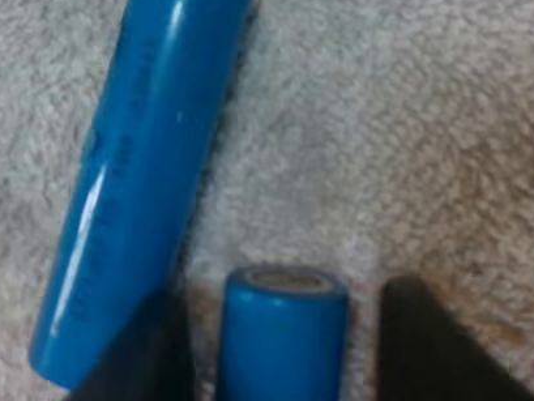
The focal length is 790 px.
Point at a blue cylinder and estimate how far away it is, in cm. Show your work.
Pixel: (183, 22)
Opposite edges: (82, 162), (194, 195)
Apparent size = sqrt((194 - 82)**2 + (195 - 162)**2) = 117 px
Physical size ~ 1.6 cm
Depth = focal length * physical size / apparent size = 790 * 1.6 / 117 = 10.8 cm
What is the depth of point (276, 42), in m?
0.114
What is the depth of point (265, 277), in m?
0.104
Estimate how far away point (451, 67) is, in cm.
10.8
